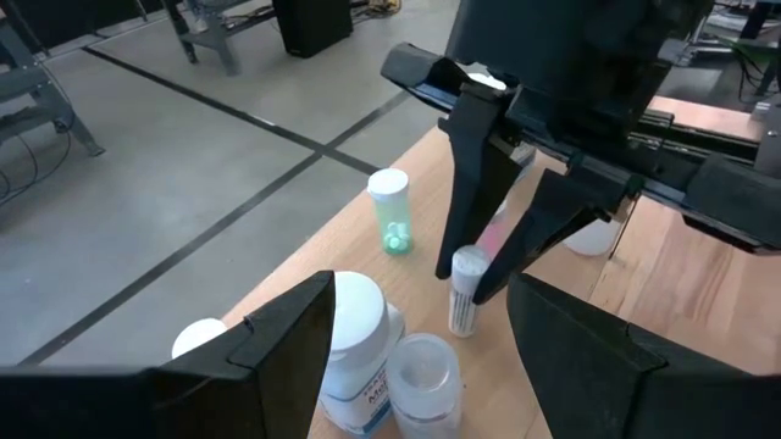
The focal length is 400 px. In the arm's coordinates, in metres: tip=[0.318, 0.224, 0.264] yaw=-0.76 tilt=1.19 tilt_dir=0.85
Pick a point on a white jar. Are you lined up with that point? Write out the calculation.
White jar: at (367, 318)
Going straight down, the gripper lands at: (440, 421)
Error right in the picture ≈ -0.026 m
Error up in the picture ≈ 0.025 m
Picture right, in the arm's axes = (cos(yaw), sin(yaw)) = (cos(-0.76), sin(-0.76)) = (0.725, -0.689)
Picture up, in the arm's axes = (-sin(yaw), cos(yaw)) = (0.689, 0.725)
Move = error right × picture right + error up × picture up = -0.026 × (0.725, -0.689) + 0.025 × (0.689, 0.725) = (-0.002, 0.036) m
Target = tip + move = (0.318, 0.224) + (-0.002, 0.036) = (0.316, 0.260) m
Distance to move = √((-0.002)² + 0.036²) = 0.036 m
Lined up (within 0.02 m)? 0.036 ≥ 0.02, so no
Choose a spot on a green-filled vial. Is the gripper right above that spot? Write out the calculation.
Green-filled vial: at (388, 181)
Going straight down, the gripper lands at: (440, 421)
Error right in the picture ≈ -0.020 m
Error up in the picture ≈ 0.143 m
Picture right, in the arm's axes = (cos(yaw), sin(yaw)) = (cos(-0.76), sin(-0.76)) = (0.725, -0.689)
Picture up, in the arm's axes = (-sin(yaw), cos(yaw)) = (0.689, 0.725)
Move = error right × picture right + error up × picture up = -0.020 × (0.725, -0.689) + 0.143 × (0.689, 0.725) = (0.084, 0.117) m
Target = tip + move = (0.318, 0.224) + (0.084, 0.117) = (0.402, 0.341) m
Distance to move = √(0.084² + 0.117²) = 0.144 m
Lined up (within 0.02 m)? 0.144 ≥ 0.02, so no
